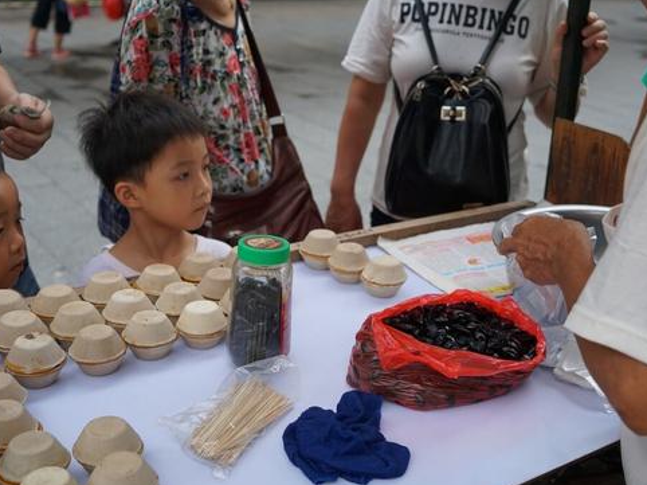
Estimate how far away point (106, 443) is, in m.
1.01
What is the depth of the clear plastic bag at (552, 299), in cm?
143.0
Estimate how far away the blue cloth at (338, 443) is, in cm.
108.9
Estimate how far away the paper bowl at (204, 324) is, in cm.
136.1
